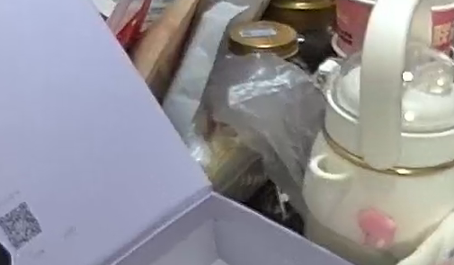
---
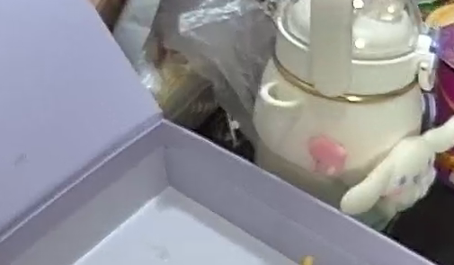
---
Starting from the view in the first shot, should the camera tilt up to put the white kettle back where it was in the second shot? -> No.
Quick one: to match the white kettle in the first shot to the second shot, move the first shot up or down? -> Up.
